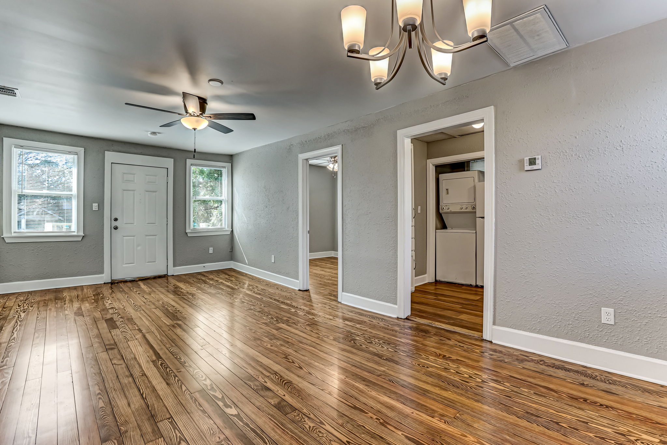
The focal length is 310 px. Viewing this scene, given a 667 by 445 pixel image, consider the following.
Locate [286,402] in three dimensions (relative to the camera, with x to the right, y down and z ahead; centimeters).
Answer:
(-29, 113, 196)

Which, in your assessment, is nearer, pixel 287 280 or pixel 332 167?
pixel 287 280

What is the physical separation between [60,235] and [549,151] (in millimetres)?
6617

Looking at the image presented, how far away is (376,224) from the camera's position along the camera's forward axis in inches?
151

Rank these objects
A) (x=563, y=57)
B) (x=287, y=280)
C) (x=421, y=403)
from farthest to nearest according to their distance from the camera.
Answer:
(x=287, y=280) → (x=563, y=57) → (x=421, y=403)

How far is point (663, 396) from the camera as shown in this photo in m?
1.97

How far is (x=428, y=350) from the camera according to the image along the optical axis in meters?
2.70

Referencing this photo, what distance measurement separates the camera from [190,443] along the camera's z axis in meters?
1.59

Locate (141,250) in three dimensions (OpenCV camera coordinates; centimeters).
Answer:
(-354, 51, 574)

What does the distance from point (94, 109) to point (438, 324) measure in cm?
477

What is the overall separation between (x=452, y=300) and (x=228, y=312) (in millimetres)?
2972

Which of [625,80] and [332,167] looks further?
[332,167]

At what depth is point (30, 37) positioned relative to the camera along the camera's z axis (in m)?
2.24

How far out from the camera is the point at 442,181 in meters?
5.62

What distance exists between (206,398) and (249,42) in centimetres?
250

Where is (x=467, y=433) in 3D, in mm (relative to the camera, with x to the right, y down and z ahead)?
(716, 1130, 1662)

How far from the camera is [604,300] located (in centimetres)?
232

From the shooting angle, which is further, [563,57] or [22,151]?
[22,151]

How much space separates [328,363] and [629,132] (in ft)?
9.19

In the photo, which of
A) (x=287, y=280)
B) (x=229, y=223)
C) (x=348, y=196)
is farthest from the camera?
(x=229, y=223)

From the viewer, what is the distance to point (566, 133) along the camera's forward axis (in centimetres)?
247

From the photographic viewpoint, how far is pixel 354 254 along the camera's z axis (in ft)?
13.4

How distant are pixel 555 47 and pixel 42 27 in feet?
12.1
